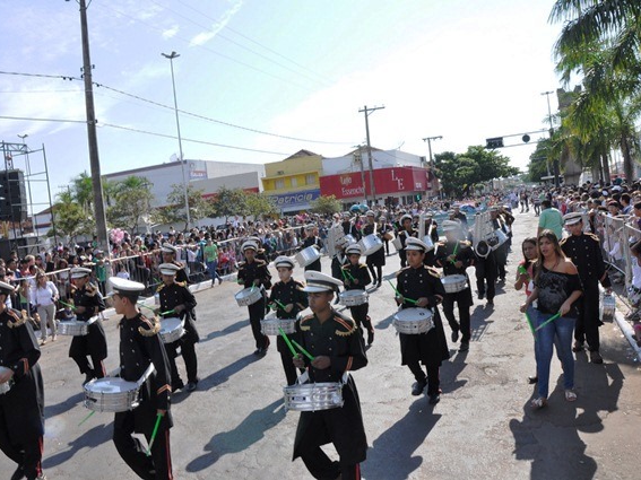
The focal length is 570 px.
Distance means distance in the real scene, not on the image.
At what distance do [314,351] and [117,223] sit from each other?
3674 centimetres

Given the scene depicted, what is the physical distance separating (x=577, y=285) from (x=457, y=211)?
34.4 ft

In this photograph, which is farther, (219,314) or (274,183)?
(274,183)

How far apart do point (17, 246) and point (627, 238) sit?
20737 mm

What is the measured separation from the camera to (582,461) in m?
5.15

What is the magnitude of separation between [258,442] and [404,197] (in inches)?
2277

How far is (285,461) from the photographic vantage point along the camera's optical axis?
18.8 feet

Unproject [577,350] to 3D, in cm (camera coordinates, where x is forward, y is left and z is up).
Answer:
(831, -370, -160)

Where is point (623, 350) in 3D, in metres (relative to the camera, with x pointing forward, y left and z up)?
(8.20, -4.31, -1.58)

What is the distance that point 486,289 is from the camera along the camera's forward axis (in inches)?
508

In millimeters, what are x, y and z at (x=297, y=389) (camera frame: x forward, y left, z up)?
(4342, 172, -1129)

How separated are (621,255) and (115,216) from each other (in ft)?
109

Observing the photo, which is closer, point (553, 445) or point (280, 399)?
point (553, 445)

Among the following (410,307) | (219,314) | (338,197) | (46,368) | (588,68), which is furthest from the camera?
(338,197)

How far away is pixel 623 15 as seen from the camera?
14.0m

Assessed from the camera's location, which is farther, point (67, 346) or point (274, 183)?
point (274, 183)

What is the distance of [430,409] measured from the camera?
22.2ft

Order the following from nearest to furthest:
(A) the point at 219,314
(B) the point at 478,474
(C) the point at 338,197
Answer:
1. (B) the point at 478,474
2. (A) the point at 219,314
3. (C) the point at 338,197

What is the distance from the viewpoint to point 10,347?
18.5 feet

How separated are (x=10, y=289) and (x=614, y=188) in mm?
20976

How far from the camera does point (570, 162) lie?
6551 centimetres

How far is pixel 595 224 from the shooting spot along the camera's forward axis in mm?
14837

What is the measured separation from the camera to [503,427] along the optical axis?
6.07 m
